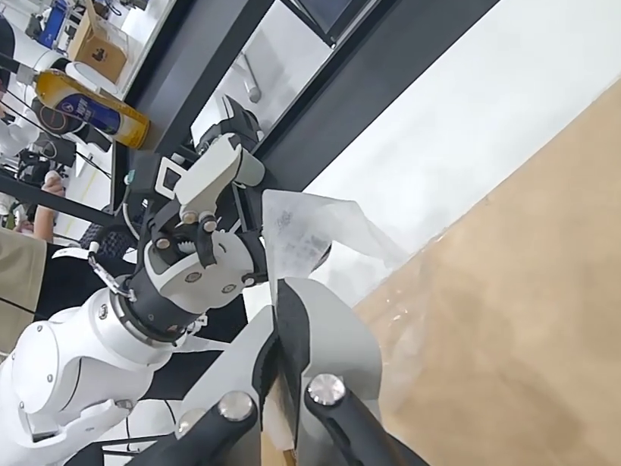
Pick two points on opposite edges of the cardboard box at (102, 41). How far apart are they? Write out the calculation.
Physical size ≈ 20.4 cm
Endpoints: (77, 28), (126, 54)
Apparent size = √((126 - 77)² + (54 - 28)²) = 55 px
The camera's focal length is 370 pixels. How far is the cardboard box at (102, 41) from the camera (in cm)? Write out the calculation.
Depth = focal length · physical size / apparent size = 370 · 20.4 / 55 = 137.2 cm
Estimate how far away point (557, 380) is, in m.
0.130
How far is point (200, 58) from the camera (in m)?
0.535
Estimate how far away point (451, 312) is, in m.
0.163
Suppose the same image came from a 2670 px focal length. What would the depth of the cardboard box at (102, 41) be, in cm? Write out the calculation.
Depth = focal length · physical size / apparent size = 2670 · 20.4 / 55 = 990.3 cm
